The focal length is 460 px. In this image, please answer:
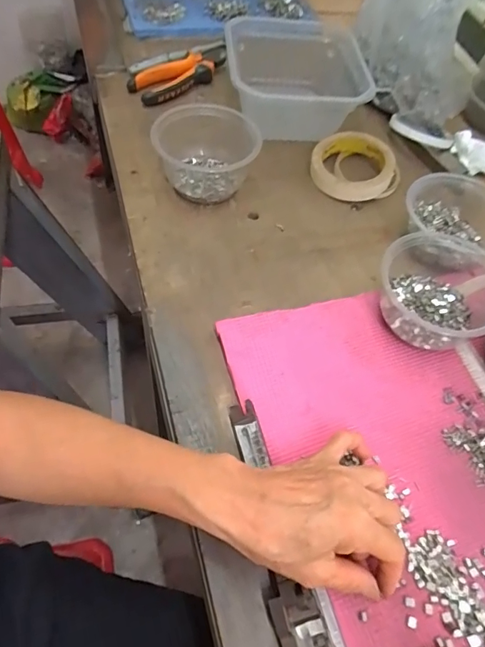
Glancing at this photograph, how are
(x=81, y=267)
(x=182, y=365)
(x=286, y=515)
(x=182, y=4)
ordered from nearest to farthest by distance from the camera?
(x=286, y=515), (x=182, y=365), (x=182, y=4), (x=81, y=267)

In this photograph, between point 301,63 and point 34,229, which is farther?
point 34,229

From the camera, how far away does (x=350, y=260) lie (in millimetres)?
504

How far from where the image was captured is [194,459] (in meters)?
0.313

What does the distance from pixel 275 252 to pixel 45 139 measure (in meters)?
1.311

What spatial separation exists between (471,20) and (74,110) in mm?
1179

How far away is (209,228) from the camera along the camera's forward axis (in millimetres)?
500

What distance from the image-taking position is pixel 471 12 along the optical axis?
2.295ft

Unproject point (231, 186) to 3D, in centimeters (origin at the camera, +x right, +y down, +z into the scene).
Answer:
(-1.2, -15.6, 52.0)

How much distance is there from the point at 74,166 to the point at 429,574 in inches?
58.30

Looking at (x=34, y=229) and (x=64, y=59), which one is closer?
(x=34, y=229)

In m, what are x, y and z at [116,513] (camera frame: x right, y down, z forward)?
(-0.268, 0.402, 0.979)

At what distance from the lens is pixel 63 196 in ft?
4.676

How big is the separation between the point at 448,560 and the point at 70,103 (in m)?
1.553

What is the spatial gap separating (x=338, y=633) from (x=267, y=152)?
0.493 m

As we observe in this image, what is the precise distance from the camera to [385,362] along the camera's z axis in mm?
431

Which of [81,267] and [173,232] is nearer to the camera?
[173,232]

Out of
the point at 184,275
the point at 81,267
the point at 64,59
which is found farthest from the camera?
the point at 64,59

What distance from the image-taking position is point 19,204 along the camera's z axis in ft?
2.162

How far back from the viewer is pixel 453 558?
34.5 cm

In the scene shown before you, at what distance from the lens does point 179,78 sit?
0.614 m

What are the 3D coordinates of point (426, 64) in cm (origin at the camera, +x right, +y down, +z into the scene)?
(24.8, -34.7, 61.1)

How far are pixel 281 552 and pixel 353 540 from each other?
0.046 m
